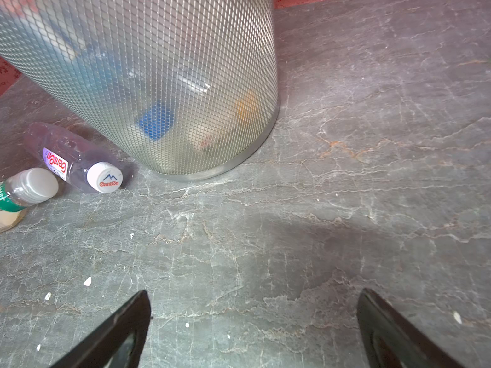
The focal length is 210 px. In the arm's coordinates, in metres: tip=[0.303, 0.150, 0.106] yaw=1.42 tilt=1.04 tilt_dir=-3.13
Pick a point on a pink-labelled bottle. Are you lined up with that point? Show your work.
Pink-labelled bottle: at (72, 158)
Going straight down, the gripper lands at: (280, 311)
Gap right in the image ≈ -0.221 m
Gap up in the image ≈ 0.147 m
Image right, in the arm's axes = (cos(yaw), sin(yaw)) = (cos(1.42), sin(1.42)) = (0.150, 0.989)
Image up, in the arm's axes = (-sin(yaw), cos(yaw)) = (-0.989, 0.150)
Move = gap right × image right + gap up × image up = -0.221 × (0.150, 0.989) + 0.147 × (-0.989, 0.150) = (-0.179, -0.197) m
Goal = tip + move = (0.303, 0.150) + (-0.179, -0.197) = (0.124, -0.047) m
Distance to move = √((-0.179)² + (-0.197)²) = 0.266 m
Lined up (within 0.02 m)? 0.266 ≥ 0.02, so no
